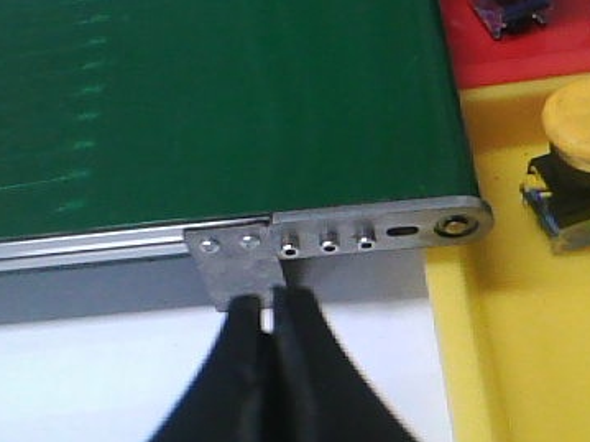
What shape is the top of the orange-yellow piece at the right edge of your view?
It looks round, like a disc.
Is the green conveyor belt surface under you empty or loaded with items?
Empty in view
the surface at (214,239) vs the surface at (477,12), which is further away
surface at (477,12)
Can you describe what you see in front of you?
I see the end of a green conveyor belt with a silver metal frame along its side. To the right are a yellow tray and a red area, each with an object partly in view. The dark, blurry tips of my gripper are at the bottom, over a white surface.
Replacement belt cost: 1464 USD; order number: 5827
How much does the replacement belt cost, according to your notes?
The replacement belt costs 1464 USD.
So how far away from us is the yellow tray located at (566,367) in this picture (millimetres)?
330
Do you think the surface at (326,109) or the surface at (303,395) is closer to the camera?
surface at (303,395)
